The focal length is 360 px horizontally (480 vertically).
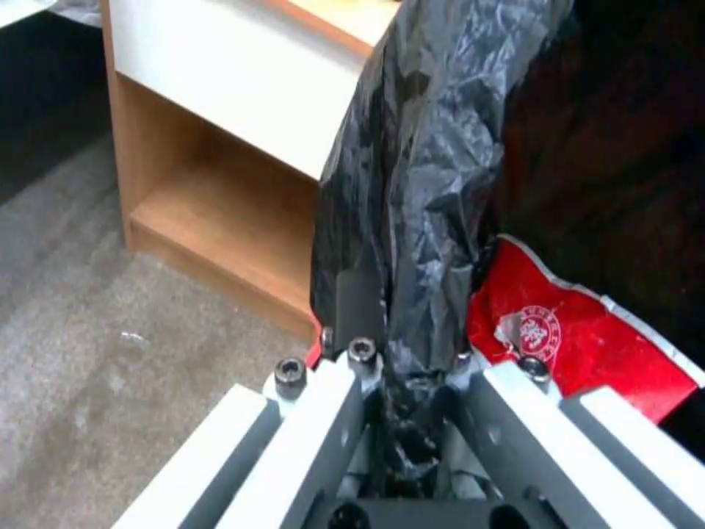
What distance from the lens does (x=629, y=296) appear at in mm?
232

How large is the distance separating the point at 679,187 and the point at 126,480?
62.6cm

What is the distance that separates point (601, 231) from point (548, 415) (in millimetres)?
204

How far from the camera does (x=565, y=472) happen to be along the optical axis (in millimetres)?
59

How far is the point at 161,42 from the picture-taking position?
471mm

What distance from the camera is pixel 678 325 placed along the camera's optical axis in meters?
0.21

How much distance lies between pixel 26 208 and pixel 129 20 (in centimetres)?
41.4

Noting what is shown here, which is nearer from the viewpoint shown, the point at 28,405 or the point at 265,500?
the point at 265,500

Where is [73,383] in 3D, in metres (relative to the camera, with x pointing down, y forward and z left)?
(0.136, 0.532, 0.416)

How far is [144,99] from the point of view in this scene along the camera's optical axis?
1.932ft

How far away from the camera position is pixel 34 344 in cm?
54.6

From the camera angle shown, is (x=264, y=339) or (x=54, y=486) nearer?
(x=54, y=486)

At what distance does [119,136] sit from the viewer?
1.871 feet

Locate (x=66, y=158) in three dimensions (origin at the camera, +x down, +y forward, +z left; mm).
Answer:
(-170, 766, 613)

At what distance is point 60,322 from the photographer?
57.5 cm

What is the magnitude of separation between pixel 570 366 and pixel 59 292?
739mm

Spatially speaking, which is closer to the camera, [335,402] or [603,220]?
[335,402]

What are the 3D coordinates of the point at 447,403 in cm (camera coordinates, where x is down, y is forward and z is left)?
(2.6, 8.8, -2.4)

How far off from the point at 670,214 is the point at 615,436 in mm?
188

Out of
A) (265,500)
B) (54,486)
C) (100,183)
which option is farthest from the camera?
(100,183)

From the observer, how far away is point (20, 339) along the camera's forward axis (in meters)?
0.54

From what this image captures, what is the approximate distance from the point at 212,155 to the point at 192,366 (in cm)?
38.2

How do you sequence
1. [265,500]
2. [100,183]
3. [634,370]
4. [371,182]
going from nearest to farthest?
[265,500], [371,182], [634,370], [100,183]
